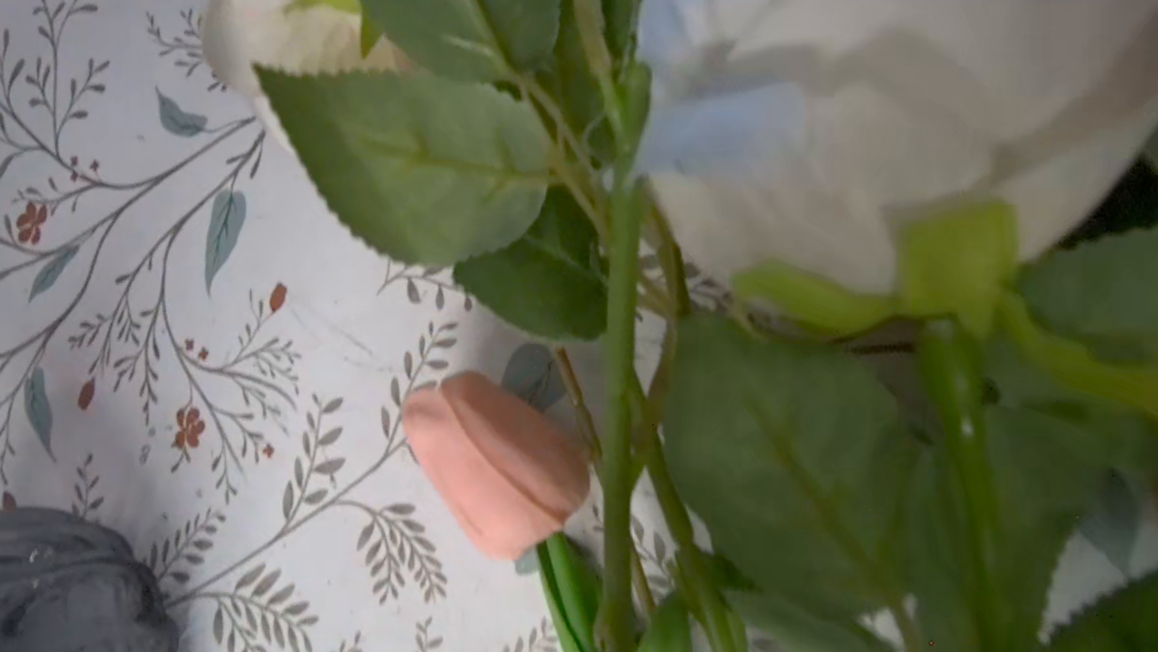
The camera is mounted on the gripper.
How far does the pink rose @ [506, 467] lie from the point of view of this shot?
Approximately 14.2 cm

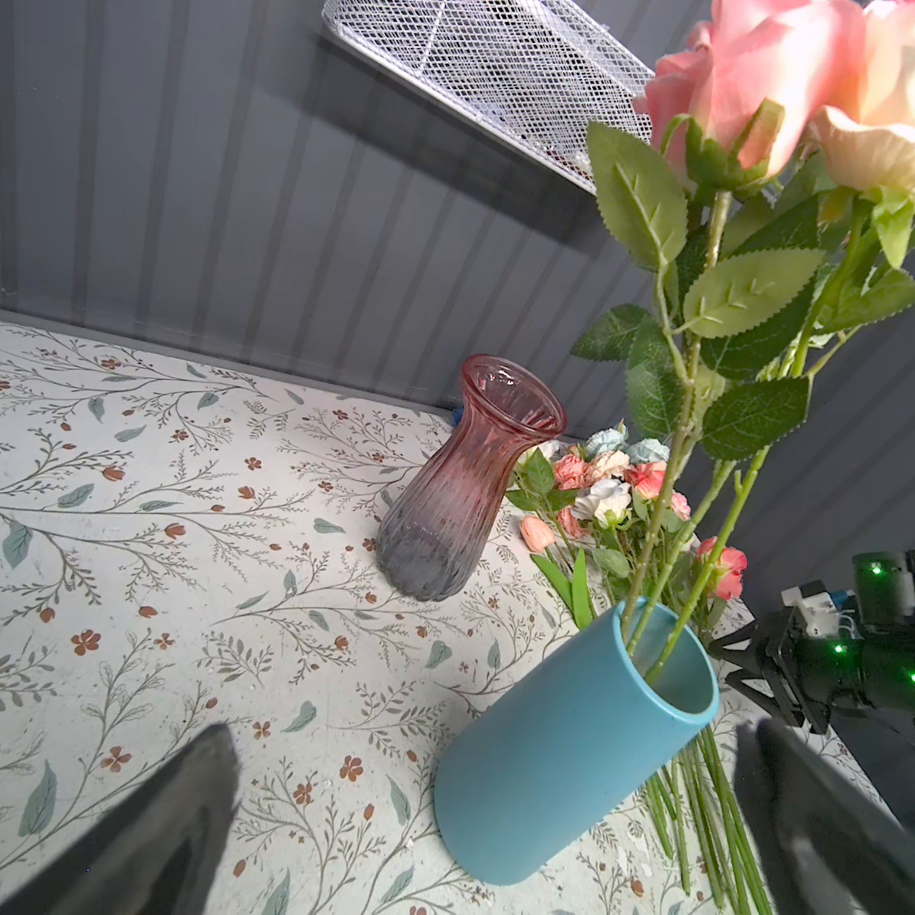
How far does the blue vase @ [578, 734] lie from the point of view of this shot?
Approximately 28.3 cm

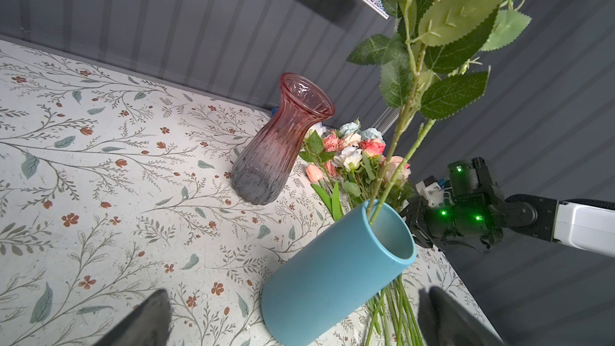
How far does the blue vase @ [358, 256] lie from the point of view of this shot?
Approximately 25.1 cm

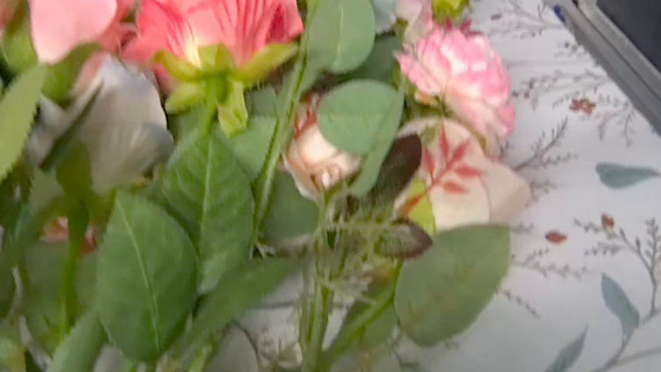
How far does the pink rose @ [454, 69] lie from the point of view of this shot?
Approximately 26.5 cm

